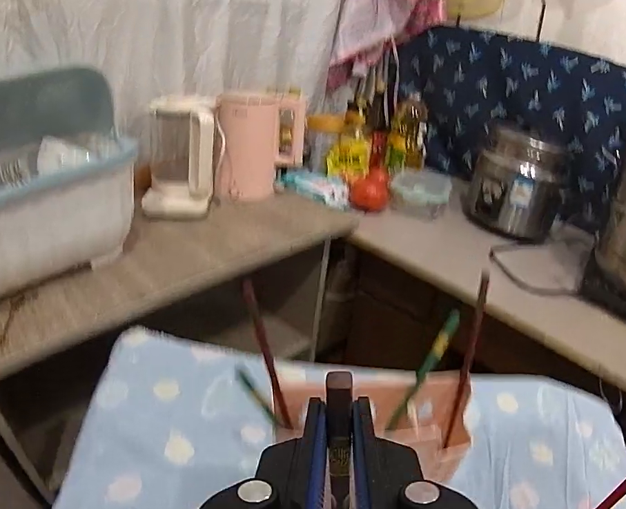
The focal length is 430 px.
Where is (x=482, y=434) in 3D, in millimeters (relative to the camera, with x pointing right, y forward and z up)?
(214, 474, -225)

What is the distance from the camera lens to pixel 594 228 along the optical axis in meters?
1.093

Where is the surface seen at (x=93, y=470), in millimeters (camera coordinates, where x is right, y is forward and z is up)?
(-248, 379, -229)

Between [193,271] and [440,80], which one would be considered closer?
[193,271]

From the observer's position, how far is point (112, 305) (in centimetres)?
56.3

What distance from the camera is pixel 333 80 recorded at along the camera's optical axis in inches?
49.49

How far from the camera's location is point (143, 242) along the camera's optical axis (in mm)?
730

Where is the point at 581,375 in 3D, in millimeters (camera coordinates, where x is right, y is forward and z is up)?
(510, 666, -219)

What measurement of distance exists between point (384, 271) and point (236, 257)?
1.430 feet

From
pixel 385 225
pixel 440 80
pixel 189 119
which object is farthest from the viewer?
pixel 440 80

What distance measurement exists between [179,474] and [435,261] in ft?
2.073

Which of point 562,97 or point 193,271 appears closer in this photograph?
point 193,271

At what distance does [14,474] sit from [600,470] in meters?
0.927

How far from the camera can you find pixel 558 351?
68.8cm

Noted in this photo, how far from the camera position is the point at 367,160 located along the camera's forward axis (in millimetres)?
1102

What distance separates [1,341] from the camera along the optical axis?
460mm

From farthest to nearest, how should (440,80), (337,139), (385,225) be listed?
(440,80) → (337,139) → (385,225)

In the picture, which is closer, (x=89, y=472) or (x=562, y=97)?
(x=89, y=472)

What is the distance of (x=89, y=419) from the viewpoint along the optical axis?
44.0 cm

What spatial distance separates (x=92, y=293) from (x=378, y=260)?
0.672 metres

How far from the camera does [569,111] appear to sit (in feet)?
3.308

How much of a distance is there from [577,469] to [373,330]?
72.1 centimetres

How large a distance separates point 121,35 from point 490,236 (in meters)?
0.964
